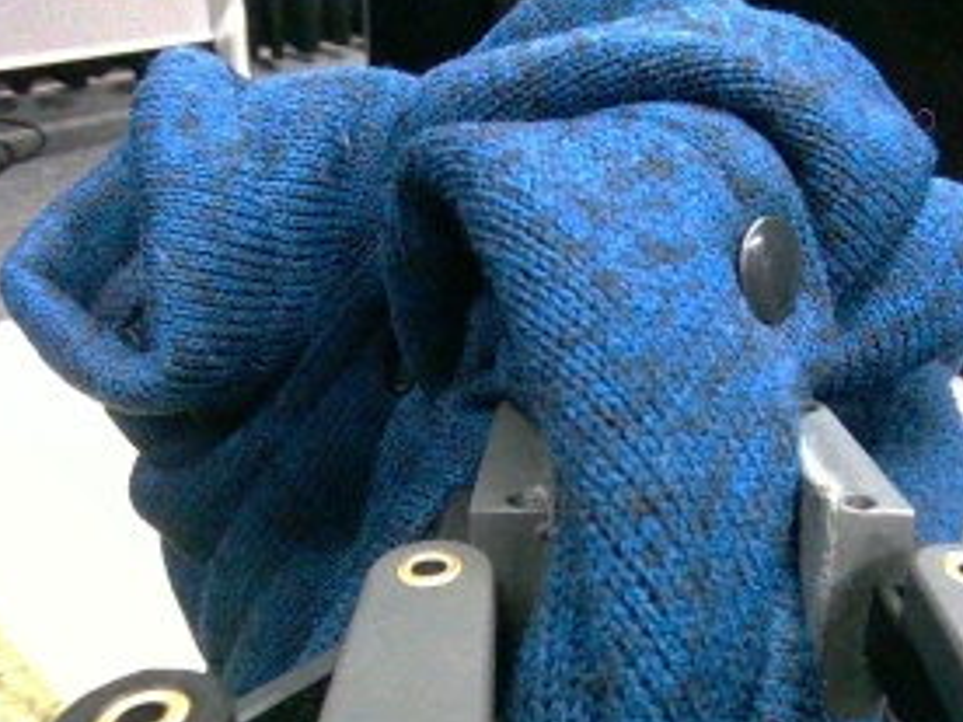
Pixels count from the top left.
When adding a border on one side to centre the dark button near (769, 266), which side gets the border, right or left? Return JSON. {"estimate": "right"}
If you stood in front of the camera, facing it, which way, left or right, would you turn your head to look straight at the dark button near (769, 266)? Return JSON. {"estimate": "left"}
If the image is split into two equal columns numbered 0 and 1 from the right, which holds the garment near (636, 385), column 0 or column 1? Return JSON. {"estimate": "column 0"}
